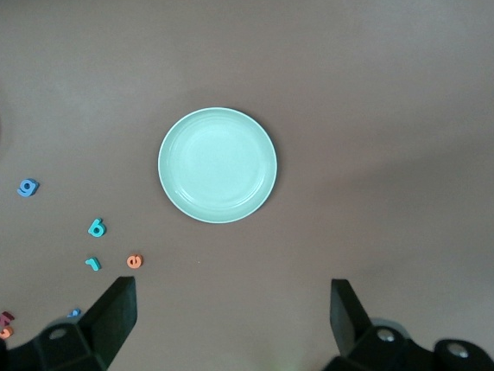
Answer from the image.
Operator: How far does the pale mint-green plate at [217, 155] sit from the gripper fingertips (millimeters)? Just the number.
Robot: 422
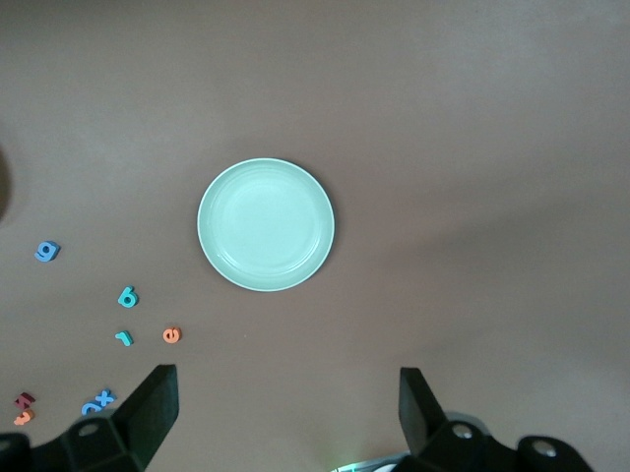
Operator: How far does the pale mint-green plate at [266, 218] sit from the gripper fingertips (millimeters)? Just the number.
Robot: 421
